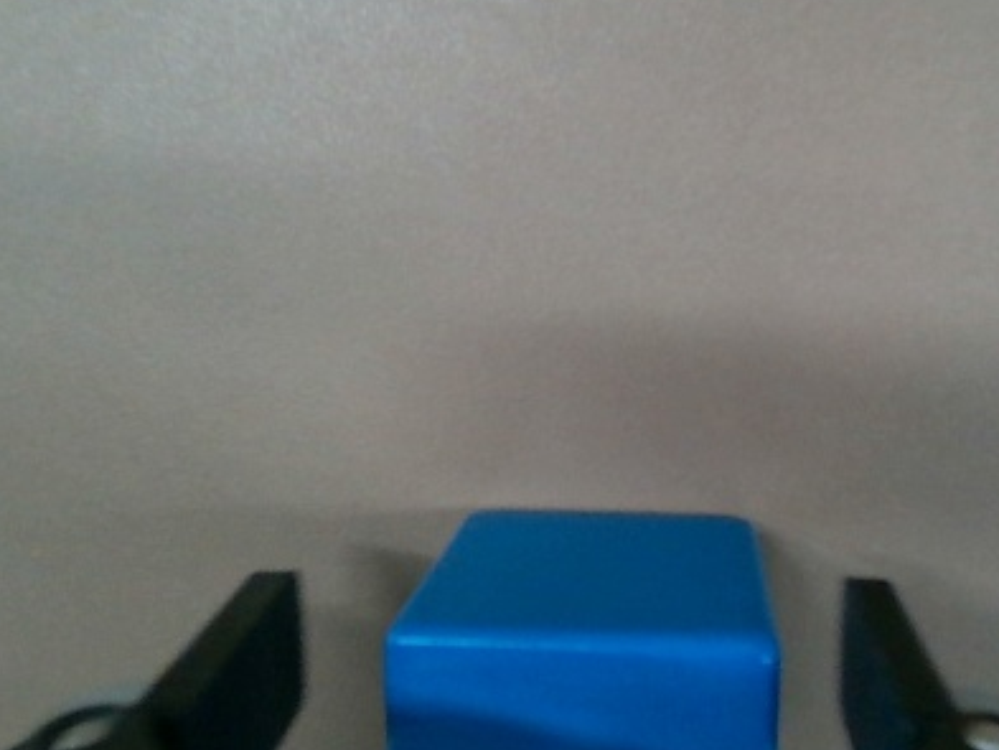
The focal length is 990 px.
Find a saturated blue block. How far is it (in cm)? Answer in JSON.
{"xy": [585, 659], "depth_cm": 12.3}
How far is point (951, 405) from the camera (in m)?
0.16
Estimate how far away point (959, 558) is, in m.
0.17
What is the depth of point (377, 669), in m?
0.17
